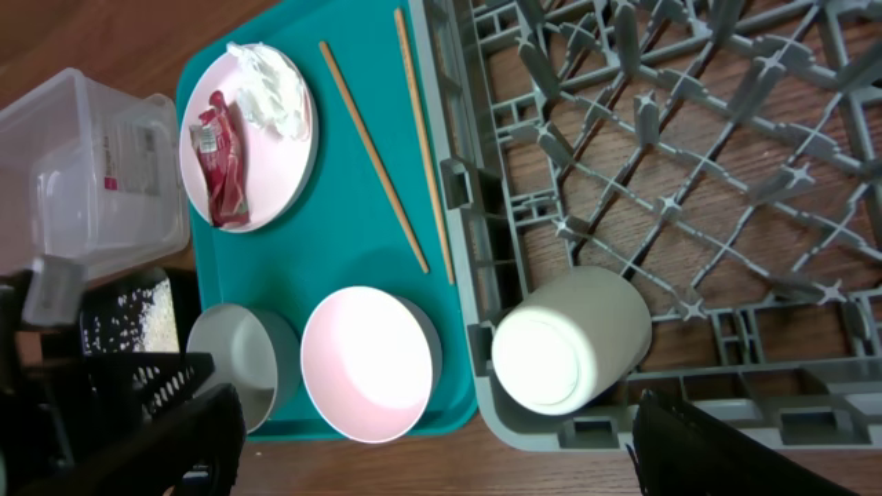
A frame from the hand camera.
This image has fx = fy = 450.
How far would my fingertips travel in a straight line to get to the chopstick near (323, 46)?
Approximately 40.8 cm.
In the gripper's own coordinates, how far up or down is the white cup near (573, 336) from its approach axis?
Move 5.5 cm down.
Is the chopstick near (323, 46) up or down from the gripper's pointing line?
It's up in the gripper's frame.
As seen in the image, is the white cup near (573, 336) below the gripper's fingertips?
No.
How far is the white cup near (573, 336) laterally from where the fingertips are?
6.4 cm right or so.
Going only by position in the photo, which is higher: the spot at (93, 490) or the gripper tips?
In the photo, the gripper tips appear higher than the spot at (93, 490).
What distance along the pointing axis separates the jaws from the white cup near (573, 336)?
Approximately 10.2 cm.
